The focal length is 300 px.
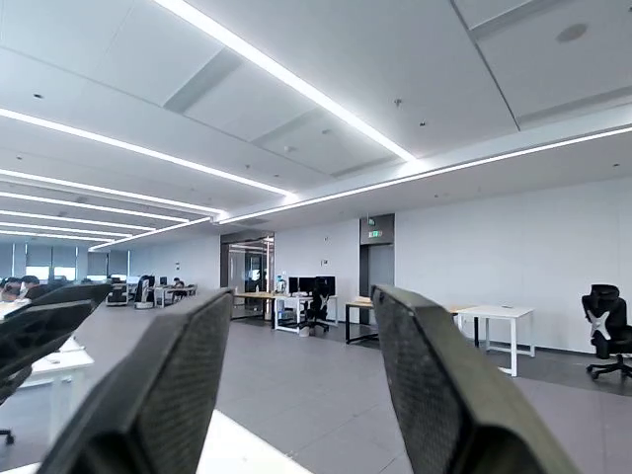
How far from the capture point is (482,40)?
188.6 cm

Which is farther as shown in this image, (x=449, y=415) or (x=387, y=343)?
(x=387, y=343)

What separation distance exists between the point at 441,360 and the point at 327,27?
222.5 centimetres

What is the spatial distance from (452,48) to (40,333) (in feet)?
8.18

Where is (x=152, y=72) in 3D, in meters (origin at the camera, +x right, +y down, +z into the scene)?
(-1.110, -1.327, 2.096)

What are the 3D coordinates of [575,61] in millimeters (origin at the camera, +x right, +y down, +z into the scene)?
(1827, -1387, 2037)

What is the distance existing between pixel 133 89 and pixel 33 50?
59.8 cm

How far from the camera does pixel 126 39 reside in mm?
1835

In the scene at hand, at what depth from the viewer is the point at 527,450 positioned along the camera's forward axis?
0.158 ft

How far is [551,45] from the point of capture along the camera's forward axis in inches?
75.29

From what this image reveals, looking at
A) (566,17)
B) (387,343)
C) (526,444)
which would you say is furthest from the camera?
(566,17)

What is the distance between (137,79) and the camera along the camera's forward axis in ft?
7.06

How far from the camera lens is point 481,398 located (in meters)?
0.06

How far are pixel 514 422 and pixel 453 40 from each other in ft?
8.07

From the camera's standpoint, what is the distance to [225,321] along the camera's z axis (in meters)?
0.09

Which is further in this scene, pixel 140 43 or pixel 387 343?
pixel 140 43

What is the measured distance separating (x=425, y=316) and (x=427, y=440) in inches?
1.07

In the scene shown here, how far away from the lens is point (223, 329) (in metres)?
0.09

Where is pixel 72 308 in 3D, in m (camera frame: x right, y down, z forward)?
(-0.164, 0.032, 0.206)

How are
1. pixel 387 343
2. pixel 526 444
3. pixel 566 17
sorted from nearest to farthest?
pixel 526 444 < pixel 387 343 < pixel 566 17

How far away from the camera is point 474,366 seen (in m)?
0.06

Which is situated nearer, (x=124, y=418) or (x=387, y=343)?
(x=124, y=418)
